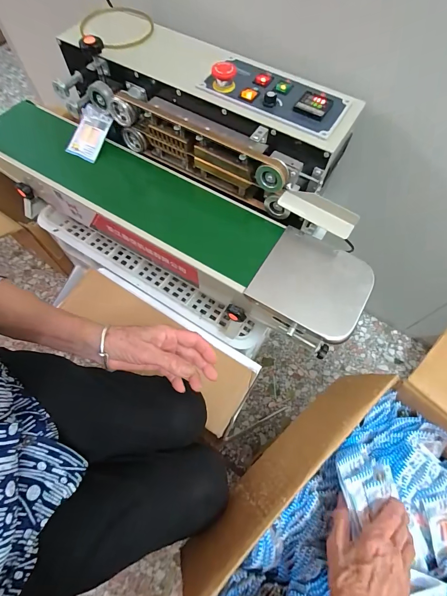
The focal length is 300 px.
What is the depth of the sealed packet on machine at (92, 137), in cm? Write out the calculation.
Opposite edges: (99, 109), (79, 157)
True size ≈ 10.0 cm
Size in pixels = √((99 − 79)² + (157 − 109)²) = 52 px
Depth = focal length × true size ÷ size in pixels = 300 × 10.0 ÷ 52 = 57.7 cm
